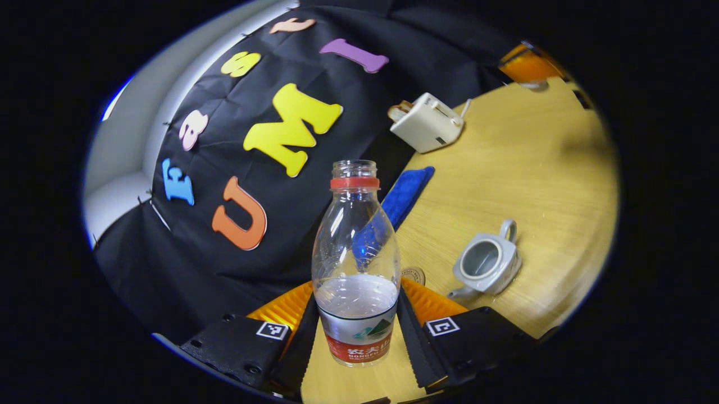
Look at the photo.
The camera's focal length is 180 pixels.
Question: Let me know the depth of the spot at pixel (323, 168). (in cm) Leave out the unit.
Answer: 60.1

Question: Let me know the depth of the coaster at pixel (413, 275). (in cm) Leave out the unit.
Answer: 30.8

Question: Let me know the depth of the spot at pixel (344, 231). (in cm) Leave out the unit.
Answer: 9.0

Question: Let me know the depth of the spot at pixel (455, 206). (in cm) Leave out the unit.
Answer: 33.4

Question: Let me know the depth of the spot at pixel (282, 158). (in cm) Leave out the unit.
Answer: 58.2

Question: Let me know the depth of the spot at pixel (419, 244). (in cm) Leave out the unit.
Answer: 36.1

